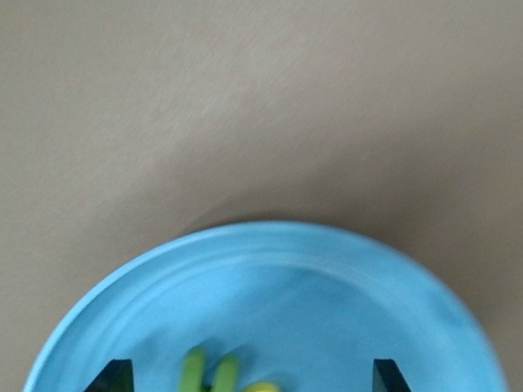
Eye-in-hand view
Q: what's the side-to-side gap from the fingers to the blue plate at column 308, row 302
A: 22 mm to the right
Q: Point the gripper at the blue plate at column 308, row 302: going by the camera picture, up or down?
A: Up
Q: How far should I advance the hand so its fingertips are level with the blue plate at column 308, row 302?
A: 23 mm
